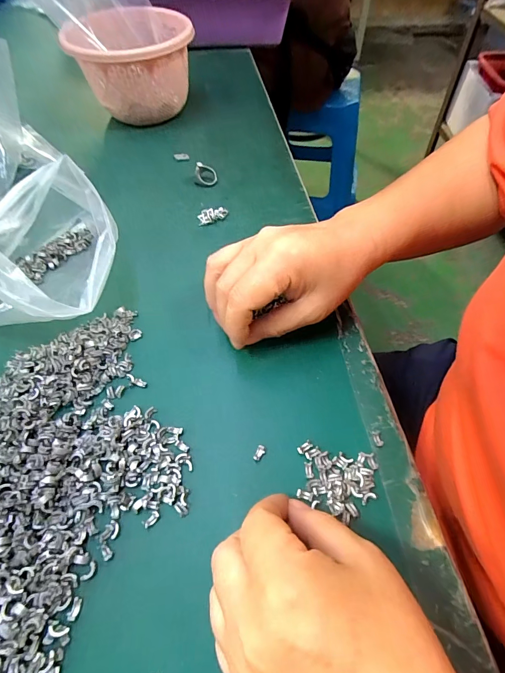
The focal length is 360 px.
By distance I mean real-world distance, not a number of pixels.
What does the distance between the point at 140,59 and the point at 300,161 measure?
1174mm

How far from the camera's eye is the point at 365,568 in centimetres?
14.8

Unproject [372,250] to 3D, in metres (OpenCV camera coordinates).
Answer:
(0.085, -0.060, 0.248)

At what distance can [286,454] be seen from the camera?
0.232 meters

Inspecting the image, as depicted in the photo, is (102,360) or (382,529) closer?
(382,529)

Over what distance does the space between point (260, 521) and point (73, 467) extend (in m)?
0.131

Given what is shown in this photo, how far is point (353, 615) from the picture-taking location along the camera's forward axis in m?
0.129

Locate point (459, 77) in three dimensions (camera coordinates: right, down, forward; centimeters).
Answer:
(74.5, -92.7, 126.1)

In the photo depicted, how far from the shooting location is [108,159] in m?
0.444

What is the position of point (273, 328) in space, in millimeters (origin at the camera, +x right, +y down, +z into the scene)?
(16, -6, 258)

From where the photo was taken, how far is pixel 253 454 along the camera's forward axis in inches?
9.20

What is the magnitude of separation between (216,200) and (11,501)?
31.0 cm

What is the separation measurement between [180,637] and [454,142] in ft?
1.270

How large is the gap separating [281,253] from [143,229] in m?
0.195

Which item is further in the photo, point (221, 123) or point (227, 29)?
point (227, 29)

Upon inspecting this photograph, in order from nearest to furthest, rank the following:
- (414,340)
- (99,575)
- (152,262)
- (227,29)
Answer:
(99,575) < (152,262) < (227,29) < (414,340)

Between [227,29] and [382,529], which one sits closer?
[382,529]

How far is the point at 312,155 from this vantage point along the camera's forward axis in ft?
4.716

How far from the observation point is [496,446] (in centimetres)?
17.8

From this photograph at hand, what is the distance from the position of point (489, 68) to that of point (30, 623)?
5.404ft

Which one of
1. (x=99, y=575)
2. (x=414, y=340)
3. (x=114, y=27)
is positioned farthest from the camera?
(x=414, y=340)

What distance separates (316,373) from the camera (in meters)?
0.265

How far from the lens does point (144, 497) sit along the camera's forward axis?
0.221 meters
